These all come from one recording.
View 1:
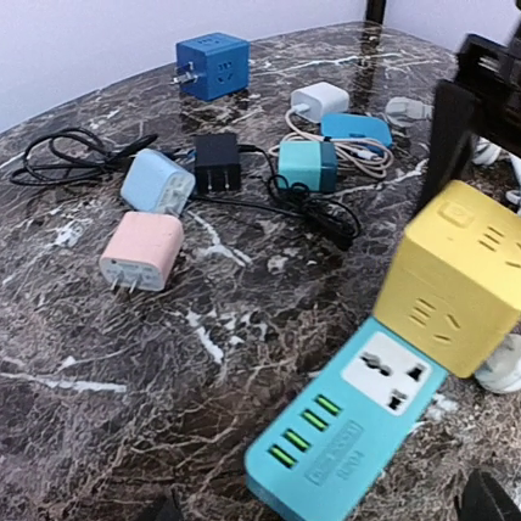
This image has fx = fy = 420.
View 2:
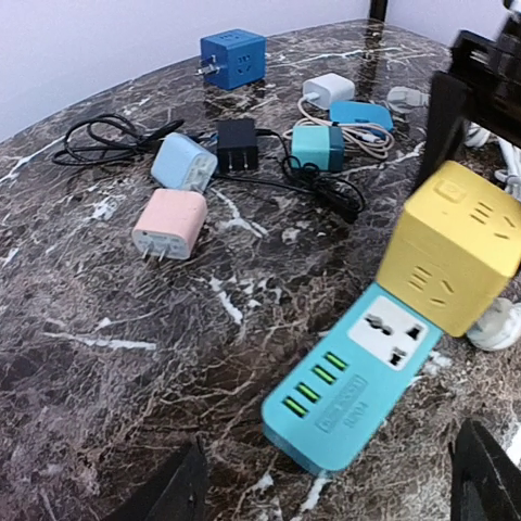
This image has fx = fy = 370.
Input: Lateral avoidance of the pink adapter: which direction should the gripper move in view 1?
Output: right
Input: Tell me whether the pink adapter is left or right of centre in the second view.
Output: left
